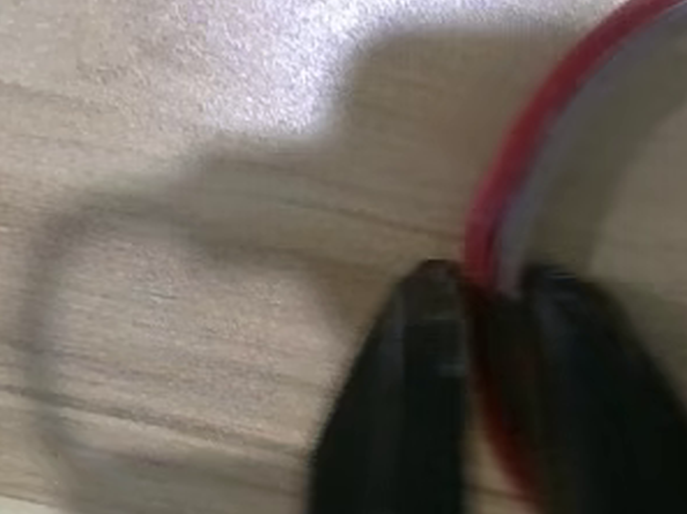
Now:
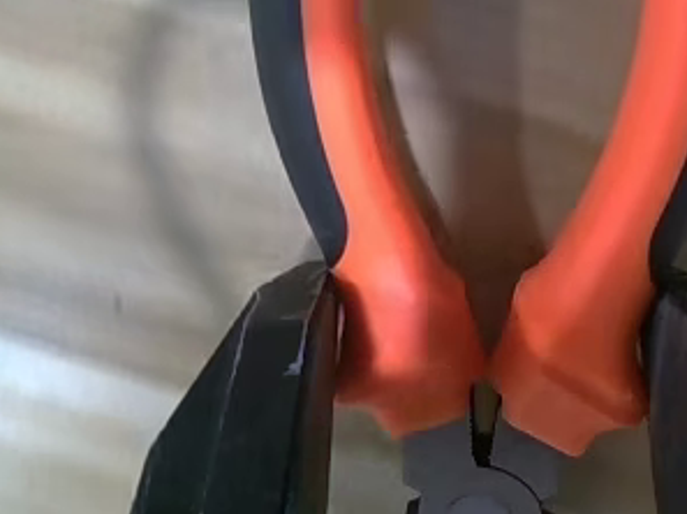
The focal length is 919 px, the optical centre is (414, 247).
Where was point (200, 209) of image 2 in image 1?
out of view
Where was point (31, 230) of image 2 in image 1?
out of view
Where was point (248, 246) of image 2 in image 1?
out of view
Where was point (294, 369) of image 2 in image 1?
on the gripper
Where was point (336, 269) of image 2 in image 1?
out of view
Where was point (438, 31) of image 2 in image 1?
out of view
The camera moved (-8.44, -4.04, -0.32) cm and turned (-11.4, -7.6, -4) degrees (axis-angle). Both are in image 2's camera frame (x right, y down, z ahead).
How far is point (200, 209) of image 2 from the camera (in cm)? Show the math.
Same point in image 1: out of view, so can't triangulate
Depth ≈ 13.4 cm
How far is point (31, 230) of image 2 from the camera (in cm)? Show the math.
Same point in image 1: out of view, so can't triangulate
Depth ≈ 13.9 cm
